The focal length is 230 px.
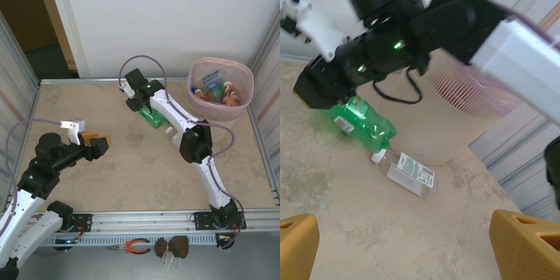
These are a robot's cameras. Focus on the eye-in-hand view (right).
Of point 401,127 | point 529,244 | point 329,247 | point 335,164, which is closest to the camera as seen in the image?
point 529,244

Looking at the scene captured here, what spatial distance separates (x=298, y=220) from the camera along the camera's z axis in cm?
7.9

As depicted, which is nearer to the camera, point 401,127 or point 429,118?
point 429,118

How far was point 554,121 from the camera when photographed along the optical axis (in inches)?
10.11

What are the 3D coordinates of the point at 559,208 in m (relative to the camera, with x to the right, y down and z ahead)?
(0.185, 0.091, 0.318)

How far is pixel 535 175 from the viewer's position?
766 millimetres

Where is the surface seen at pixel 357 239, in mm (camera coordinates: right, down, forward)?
(-105, 166, 371)

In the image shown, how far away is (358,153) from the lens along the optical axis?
1.621 feet

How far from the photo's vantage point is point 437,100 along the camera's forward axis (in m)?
0.455

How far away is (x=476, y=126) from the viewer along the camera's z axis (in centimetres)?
51.3

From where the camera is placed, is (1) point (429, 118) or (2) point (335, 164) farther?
(1) point (429, 118)

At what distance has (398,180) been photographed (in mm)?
513

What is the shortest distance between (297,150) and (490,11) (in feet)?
1.248

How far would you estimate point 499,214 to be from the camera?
8.8 cm

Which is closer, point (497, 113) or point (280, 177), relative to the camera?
point (280, 177)

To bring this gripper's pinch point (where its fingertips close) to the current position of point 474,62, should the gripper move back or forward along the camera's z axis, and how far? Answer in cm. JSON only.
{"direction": "forward", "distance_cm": 14.9}

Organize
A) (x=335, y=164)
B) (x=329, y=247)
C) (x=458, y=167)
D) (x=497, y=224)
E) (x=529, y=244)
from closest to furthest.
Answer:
(x=529, y=244)
(x=497, y=224)
(x=329, y=247)
(x=335, y=164)
(x=458, y=167)

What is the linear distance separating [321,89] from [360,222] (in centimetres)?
23.9

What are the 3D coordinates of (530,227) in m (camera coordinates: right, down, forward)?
(0.036, 0.028, 0.077)

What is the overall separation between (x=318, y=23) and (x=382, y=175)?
0.322m

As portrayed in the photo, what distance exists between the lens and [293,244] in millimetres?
72

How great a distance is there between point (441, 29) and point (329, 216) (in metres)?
0.325

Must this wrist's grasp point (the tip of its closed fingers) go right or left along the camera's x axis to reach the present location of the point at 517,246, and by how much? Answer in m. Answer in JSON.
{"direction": "right", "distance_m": 0.039}

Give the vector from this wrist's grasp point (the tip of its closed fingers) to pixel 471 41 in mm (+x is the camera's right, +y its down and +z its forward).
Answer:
(59, -132, 137)

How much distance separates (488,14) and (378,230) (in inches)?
14.38

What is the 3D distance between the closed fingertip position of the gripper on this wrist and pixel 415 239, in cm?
37.9

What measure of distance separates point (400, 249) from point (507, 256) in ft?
1.197
